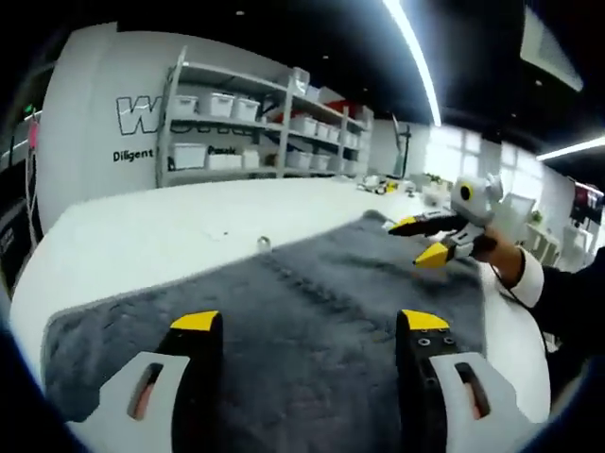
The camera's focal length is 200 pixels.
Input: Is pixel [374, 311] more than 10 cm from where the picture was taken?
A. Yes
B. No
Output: A
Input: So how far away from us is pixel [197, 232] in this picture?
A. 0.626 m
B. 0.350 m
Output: B
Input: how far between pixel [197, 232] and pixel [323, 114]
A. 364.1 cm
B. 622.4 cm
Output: A
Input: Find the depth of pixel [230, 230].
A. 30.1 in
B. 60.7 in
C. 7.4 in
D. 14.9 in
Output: D
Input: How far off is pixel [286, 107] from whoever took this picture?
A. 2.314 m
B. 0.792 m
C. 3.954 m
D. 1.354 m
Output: A
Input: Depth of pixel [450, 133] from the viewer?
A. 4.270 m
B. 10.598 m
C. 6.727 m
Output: A
